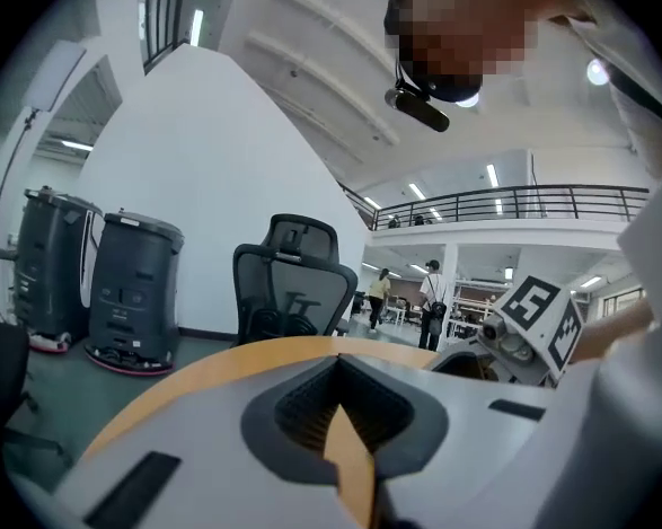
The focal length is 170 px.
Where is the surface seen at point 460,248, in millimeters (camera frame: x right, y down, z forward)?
(2900, -374, 3235)

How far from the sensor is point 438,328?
269.0 cm

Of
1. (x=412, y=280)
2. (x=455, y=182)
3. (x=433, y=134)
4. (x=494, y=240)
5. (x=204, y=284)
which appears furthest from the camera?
(x=412, y=280)

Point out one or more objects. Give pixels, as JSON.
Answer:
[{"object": "mesh chair", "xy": [294, 279]}]

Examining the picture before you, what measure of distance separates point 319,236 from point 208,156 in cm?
169.4

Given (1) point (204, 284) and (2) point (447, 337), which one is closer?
(1) point (204, 284)

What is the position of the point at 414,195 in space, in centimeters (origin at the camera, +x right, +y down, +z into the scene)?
(305.8, -257.0, 565.3)

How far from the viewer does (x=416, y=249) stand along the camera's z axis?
4.20 metres

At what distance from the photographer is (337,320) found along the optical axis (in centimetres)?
66.7

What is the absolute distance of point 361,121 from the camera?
403.8cm

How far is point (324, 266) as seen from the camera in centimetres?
62.8

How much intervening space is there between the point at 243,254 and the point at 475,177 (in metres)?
6.28

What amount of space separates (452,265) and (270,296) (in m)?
3.70

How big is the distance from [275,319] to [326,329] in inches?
8.73

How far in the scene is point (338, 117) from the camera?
406.6 centimetres

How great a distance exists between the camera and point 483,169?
3495 mm

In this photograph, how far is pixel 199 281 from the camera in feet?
4.57

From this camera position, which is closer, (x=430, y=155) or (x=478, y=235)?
(x=478, y=235)
